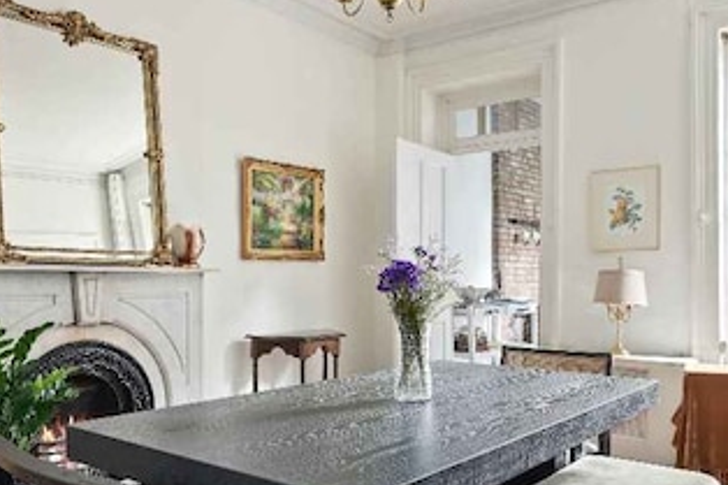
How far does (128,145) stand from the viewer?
373 cm

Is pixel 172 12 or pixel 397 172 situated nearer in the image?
pixel 172 12

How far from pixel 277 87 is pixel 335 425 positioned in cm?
339

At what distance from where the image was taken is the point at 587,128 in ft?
15.6

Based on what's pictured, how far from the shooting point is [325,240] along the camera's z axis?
5130 millimetres

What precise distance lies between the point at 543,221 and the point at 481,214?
1.76 metres

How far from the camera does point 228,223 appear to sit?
4.43m

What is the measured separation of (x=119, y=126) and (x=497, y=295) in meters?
4.16

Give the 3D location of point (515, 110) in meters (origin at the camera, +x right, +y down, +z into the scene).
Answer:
(1.31, -1.13, 6.27)

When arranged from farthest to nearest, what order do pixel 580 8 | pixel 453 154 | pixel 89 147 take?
pixel 453 154
pixel 580 8
pixel 89 147

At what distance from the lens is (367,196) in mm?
5528

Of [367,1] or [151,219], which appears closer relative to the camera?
[151,219]

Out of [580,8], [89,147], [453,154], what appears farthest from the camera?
[453,154]

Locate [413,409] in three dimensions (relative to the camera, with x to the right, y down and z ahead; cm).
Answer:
(15, 50, 209)

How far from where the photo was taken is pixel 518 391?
7.76ft

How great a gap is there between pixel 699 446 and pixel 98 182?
3.42 meters

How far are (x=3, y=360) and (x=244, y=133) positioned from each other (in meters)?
2.19

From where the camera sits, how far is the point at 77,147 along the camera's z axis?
3514mm

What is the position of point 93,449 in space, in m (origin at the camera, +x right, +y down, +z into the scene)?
(-0.67, 0.52, 1.72)

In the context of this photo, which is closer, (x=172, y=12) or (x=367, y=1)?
(x=172, y=12)

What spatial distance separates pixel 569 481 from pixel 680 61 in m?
3.14

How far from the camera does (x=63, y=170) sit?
3.43 meters

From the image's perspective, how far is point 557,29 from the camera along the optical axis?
491 cm
